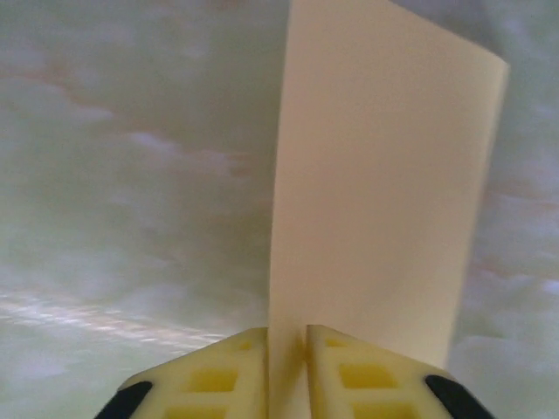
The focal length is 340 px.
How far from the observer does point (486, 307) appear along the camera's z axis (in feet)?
0.47

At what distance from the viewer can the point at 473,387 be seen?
0.15m

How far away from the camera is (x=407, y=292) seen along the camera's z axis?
0.14m

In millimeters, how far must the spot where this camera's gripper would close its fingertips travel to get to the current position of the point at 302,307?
37

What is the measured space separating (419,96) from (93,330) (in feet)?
0.48

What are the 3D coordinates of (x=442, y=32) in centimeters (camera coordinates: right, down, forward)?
(6.0, -6.7, 12.6)

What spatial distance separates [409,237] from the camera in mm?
132

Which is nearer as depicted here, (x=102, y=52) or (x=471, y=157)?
(x=102, y=52)

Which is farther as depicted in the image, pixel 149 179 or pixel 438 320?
pixel 438 320

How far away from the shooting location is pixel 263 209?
0.411ft

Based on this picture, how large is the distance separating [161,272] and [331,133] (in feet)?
0.26

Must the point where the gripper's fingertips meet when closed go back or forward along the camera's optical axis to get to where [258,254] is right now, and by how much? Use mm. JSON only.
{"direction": "forward", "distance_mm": 34}

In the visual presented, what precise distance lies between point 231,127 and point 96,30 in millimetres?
53

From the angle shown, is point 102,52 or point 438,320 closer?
point 102,52

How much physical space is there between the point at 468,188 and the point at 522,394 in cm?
9.9

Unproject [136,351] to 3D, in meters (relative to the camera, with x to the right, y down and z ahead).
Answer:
(-0.054, 0.052, 0.125)

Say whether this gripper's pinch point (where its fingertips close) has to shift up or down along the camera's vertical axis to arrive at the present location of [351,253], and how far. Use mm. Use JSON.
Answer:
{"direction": "up", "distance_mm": 20}

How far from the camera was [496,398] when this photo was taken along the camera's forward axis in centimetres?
14.9

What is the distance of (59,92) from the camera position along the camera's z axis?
0.11 metres

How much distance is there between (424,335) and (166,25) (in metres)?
0.15

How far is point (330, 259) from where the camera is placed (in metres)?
0.13

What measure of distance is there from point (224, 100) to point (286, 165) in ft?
0.10

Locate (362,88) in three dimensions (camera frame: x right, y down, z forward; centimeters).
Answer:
(2.9, -4.4, 12.3)

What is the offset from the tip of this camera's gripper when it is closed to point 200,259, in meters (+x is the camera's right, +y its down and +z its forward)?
(-0.031, -0.018, 0.031)

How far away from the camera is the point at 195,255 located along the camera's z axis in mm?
124
